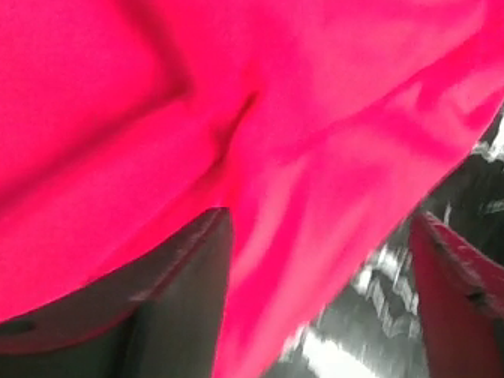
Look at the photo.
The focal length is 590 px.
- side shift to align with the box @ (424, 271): no box in view
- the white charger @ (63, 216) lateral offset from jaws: not in frame
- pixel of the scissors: can't see any scissors
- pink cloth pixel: (236, 12)
